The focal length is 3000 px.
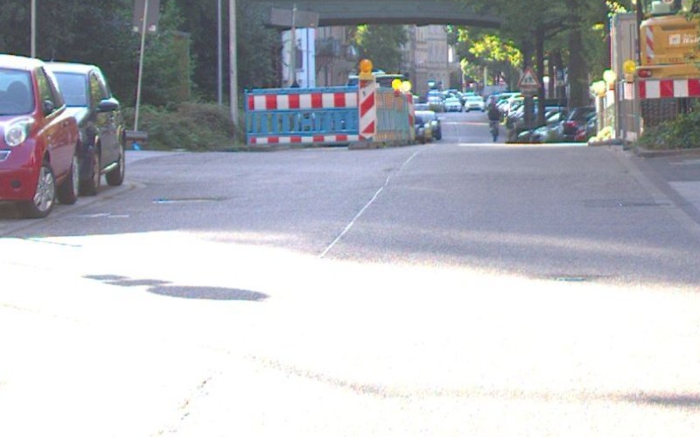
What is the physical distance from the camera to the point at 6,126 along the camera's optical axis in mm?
26938

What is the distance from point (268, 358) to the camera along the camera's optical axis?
14.5 meters

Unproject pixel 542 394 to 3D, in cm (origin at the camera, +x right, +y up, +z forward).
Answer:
(84, -76, 1303)

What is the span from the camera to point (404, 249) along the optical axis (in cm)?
2238

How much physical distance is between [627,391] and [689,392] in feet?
0.93

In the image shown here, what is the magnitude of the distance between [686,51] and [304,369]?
32.7 metres

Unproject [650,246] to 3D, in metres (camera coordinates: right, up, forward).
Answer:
(2.30, -0.21, 22.92)

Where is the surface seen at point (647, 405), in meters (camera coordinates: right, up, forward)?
(1.26, -0.79, 12.67)

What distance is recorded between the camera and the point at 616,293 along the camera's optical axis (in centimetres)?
1859

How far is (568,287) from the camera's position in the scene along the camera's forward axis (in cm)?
1896

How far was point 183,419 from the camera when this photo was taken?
1213cm

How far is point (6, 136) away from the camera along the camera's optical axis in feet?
88.4

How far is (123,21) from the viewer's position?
6176 cm

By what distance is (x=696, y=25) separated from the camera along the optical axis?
46071mm
